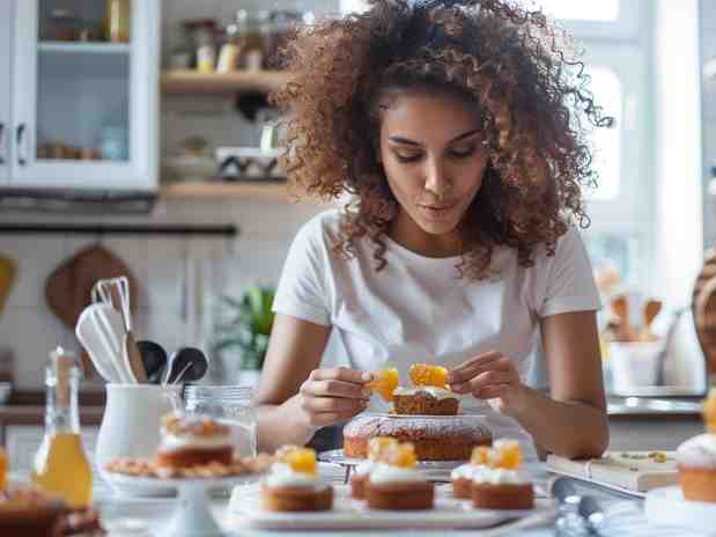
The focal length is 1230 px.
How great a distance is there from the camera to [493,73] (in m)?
1.97

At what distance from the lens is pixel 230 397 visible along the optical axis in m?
1.47

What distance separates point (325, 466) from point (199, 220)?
245cm

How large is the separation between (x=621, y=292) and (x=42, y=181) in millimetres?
1831

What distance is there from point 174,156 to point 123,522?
9.58 ft

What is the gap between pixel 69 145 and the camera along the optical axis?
378cm

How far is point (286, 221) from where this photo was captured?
159 inches

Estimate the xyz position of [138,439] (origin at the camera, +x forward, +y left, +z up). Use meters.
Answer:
(1.37, 0.24, -0.19)

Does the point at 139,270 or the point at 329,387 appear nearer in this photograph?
the point at 329,387

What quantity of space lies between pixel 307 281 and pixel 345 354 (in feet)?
0.66

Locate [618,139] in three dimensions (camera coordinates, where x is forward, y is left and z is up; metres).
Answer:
(4.24, -0.90, 0.44)

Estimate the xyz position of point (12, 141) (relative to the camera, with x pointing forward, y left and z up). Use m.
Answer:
(3.74, 1.04, 0.38)

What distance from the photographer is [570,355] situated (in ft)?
6.61

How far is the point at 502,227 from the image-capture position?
6.94 feet

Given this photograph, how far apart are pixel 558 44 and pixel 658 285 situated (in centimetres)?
196

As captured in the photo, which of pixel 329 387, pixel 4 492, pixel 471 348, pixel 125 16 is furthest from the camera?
pixel 125 16

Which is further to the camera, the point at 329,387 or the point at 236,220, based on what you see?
the point at 236,220

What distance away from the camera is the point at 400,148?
75.9 inches

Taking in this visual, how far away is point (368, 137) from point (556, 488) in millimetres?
1023

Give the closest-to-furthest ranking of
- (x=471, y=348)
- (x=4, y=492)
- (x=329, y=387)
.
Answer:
(x=4, y=492) → (x=329, y=387) → (x=471, y=348)

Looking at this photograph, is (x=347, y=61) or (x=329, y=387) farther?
(x=347, y=61)

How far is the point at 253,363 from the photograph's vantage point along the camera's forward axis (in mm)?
3768

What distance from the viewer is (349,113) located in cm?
214
